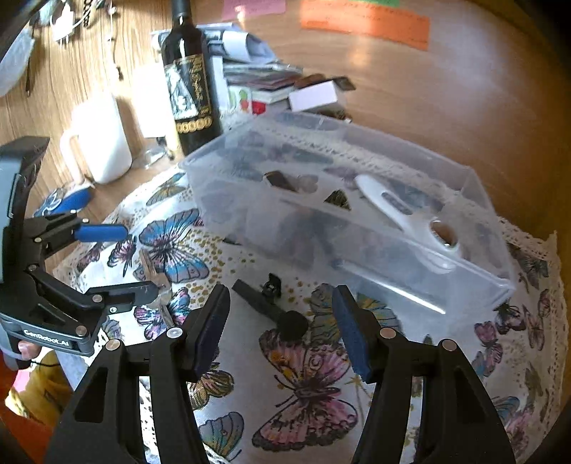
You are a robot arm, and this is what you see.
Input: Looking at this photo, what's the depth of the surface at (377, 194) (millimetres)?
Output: The z-distance from the camera to the surface at (377, 194) is 216 millimetres.
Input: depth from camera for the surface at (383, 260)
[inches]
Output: Along the camera's viewing axis, the surface at (383, 260) is 4.9 inches out.
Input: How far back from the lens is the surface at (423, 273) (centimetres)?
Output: The surface at (423, 273) has a depth from the camera of 11.4 centimetres.
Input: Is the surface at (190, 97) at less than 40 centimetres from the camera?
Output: Yes
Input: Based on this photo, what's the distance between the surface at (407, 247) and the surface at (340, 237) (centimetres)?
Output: The real-world distance between the surface at (407, 247) and the surface at (340, 237) is approximately 4.1 centimetres.
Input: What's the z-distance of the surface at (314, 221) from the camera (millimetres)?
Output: The distance between the lens and the surface at (314, 221) is 127 millimetres.
